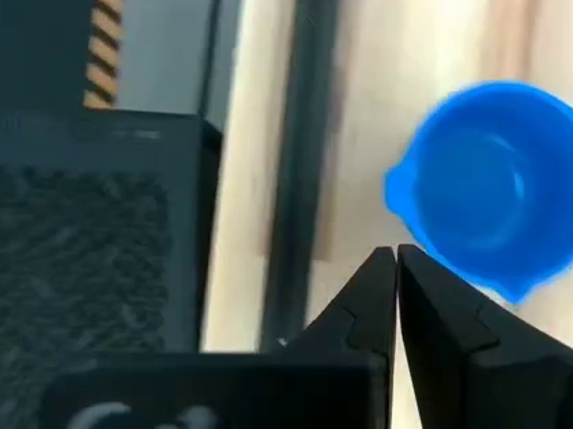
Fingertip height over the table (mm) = 100
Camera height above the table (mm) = 209
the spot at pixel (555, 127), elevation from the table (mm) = 41
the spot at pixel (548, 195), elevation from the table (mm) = 26
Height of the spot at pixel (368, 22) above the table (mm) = 0
